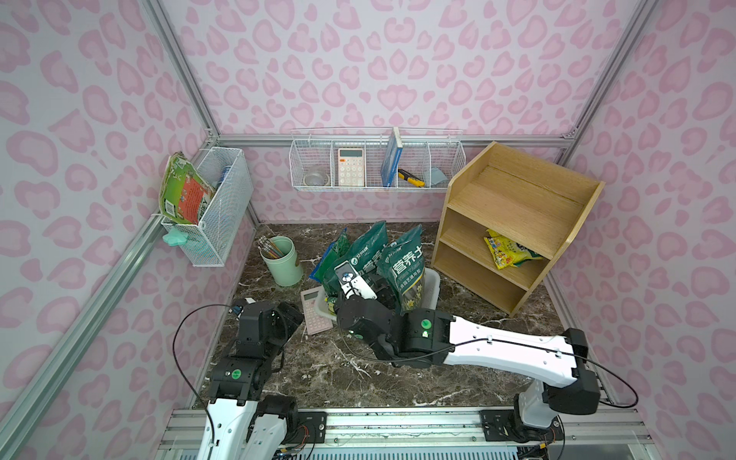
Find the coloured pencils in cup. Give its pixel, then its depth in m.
(270, 250), 0.933 m
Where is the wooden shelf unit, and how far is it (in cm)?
(508, 216), 79.5 cm
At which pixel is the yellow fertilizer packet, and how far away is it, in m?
(506, 252), 0.864 m
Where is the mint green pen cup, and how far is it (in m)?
(286, 270), 0.980 m
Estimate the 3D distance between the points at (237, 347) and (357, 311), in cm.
25.9
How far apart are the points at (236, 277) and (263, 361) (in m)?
0.711
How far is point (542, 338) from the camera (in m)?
0.431
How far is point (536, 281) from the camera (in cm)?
77.8
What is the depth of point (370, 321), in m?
0.416
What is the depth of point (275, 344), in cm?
58.0
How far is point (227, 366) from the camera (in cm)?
48.5
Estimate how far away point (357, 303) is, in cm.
44.7
